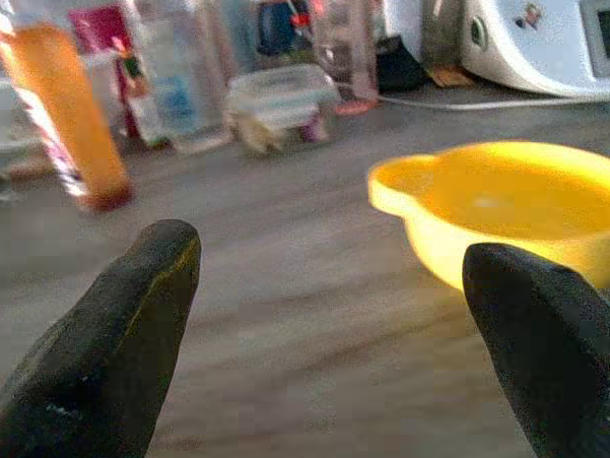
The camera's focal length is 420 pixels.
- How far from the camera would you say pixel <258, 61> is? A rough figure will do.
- 60 centimetres
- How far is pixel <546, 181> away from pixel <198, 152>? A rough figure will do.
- 36 centimetres
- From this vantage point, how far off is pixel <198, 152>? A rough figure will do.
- 46 centimetres
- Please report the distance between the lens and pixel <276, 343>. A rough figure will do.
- 21 centimetres
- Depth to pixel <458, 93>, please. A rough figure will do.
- 50 centimetres
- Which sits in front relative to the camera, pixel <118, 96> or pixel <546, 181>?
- pixel <546, 181>
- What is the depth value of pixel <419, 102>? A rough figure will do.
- 50 centimetres
